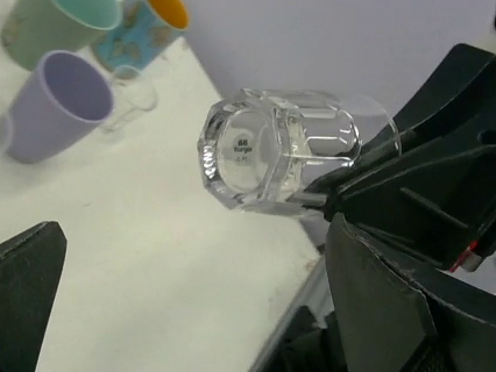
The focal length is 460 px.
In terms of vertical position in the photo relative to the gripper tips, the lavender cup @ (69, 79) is further up.
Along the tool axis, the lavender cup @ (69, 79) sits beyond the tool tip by 0.287 m.
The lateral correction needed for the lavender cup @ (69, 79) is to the left.
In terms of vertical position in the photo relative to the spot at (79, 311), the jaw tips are further up.
